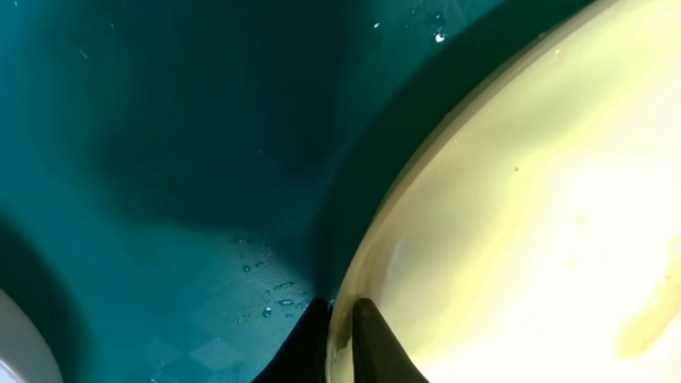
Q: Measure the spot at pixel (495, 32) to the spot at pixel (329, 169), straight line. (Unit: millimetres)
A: 43 millimetres
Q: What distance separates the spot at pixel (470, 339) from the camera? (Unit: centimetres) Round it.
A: 11 centimetres
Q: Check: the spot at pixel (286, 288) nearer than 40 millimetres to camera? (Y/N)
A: N
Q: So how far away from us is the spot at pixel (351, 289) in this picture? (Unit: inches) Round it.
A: 4 inches
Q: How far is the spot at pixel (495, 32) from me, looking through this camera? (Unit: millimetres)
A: 67 millimetres
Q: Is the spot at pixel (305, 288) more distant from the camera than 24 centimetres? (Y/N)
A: N
